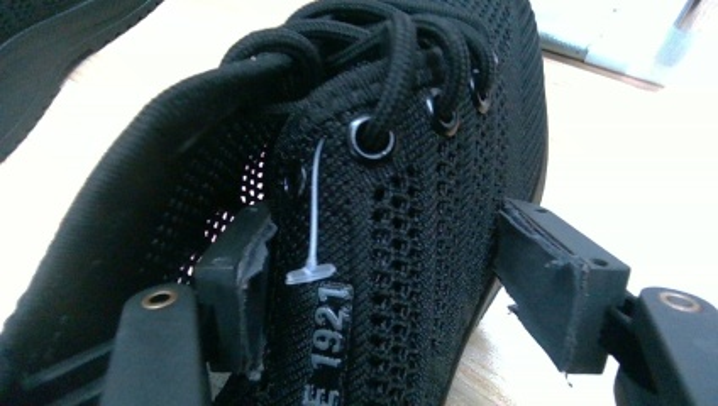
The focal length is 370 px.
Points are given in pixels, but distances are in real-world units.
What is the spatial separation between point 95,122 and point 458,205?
0.238 meters

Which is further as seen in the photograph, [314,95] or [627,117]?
[627,117]

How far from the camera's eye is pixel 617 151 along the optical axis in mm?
152

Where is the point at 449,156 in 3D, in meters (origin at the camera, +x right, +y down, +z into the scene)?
(0.023, -0.012, 0.092)

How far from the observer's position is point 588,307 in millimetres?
66

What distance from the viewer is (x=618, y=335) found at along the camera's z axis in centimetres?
6.4

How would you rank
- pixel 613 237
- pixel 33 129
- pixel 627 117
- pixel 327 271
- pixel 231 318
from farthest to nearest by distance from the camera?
pixel 33 129 → pixel 627 117 → pixel 613 237 → pixel 327 271 → pixel 231 318

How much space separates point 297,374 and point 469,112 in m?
0.074

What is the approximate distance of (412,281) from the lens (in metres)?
0.089

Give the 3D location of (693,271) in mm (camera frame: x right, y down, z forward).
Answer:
(117, 24, 127)

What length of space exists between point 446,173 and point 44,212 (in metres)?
0.226

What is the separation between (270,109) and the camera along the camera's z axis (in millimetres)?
89

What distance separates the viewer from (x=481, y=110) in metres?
0.095

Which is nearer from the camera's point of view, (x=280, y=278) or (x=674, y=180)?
(x=280, y=278)

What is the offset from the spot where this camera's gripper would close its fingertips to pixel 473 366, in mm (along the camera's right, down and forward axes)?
(31, 51, 16)

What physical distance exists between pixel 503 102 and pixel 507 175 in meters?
0.025

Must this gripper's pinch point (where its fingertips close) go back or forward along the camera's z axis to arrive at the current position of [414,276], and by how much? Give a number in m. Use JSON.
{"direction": "back", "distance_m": 0.022}

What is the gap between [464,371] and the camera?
12.8 cm

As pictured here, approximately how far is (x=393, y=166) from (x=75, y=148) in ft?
0.744

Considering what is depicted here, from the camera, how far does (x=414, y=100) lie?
0.284 ft

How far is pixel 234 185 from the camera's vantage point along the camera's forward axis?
0.084 m

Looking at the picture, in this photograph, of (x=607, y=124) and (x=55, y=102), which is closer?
(x=607, y=124)

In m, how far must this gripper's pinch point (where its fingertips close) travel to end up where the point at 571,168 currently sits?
0.092

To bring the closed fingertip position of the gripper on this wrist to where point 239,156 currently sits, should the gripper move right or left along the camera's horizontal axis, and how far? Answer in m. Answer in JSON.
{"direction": "left", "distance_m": 0.035}

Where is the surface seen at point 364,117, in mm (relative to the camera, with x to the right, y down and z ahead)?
(2, -20, 85)

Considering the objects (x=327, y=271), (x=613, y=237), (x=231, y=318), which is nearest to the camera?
(x=231, y=318)
